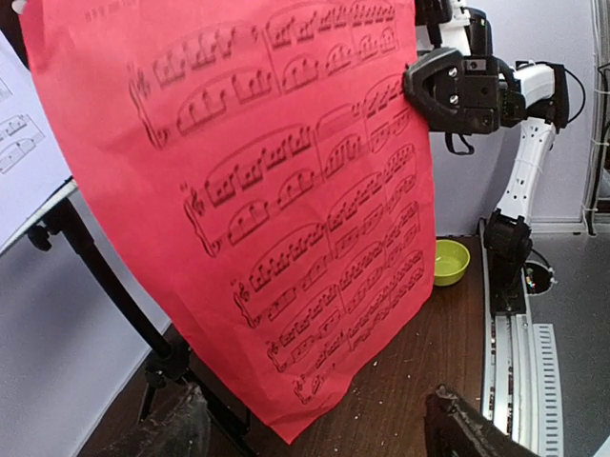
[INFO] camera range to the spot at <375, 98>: 6.3 inches.
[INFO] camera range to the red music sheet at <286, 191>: 5.3 inches.
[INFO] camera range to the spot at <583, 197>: 23.0 inches.
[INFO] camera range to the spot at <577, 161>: 21.6 inches.
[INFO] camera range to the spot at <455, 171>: 27.6 inches.
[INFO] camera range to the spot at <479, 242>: 27.1 inches.
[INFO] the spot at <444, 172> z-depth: 28.0 inches.
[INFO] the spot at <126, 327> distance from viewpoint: 25.4 inches.
